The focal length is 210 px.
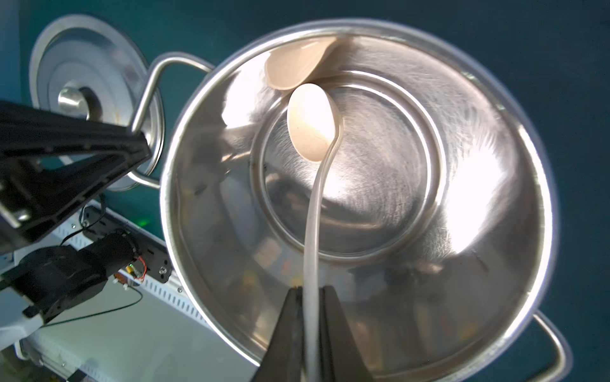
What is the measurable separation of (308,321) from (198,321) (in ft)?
1.577

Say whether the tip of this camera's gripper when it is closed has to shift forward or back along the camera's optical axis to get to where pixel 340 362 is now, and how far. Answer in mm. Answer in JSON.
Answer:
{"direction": "back", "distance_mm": 41}

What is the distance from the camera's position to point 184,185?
187 mm

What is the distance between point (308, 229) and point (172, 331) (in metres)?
0.541

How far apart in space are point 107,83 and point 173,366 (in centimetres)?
56.1

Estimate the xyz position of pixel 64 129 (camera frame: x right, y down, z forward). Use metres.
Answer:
(-0.135, -0.029, 0.120)

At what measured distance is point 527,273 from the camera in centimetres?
13.0

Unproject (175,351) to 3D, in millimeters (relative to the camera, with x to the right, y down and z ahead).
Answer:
(-287, 350, 479)

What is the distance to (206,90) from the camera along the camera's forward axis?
0.468 feet

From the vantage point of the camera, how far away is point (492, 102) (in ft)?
0.361

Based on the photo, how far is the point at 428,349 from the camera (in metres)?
0.172

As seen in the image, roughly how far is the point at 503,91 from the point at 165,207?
22.7 cm

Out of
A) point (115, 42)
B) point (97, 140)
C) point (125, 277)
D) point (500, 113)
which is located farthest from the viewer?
point (125, 277)

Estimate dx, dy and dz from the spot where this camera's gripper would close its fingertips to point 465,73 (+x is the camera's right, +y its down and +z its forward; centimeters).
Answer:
(8.2, -10.3, 1.3)

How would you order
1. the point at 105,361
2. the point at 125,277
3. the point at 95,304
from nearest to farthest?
the point at 125,277 < the point at 95,304 < the point at 105,361

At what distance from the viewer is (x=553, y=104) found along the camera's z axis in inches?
9.40

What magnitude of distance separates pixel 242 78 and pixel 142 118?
2.87 inches

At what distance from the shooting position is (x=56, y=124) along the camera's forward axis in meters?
0.118

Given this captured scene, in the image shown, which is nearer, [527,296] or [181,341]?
[527,296]

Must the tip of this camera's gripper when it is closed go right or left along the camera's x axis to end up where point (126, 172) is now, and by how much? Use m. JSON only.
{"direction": "left", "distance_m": 0.122}

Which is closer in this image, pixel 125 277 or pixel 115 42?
pixel 115 42

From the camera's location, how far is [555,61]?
22.9 cm

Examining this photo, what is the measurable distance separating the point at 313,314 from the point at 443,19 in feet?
1.021

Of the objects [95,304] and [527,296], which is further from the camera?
[95,304]

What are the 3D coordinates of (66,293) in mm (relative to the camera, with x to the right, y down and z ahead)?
(-328, 142, 295)

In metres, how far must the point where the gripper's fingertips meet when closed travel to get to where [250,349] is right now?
0.143

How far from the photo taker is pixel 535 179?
113 millimetres
